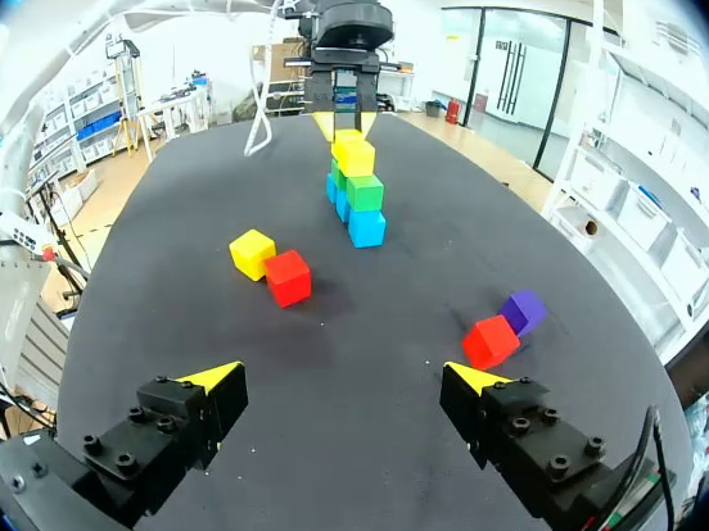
Find the difference in distance from the camera, the spot at pixel 355,372 versus the spot at pixel 450,379. Report lengths in cm. Round it. Just the number. -> 8
How far is the red cube at 490,340 from me, looking through this camera? Report lengths in cm. Round it. Just the number. -> 17
please estimate depth for the spot at pixel 470,53
Report lengths in cm. Round it. Just the number. -> 280
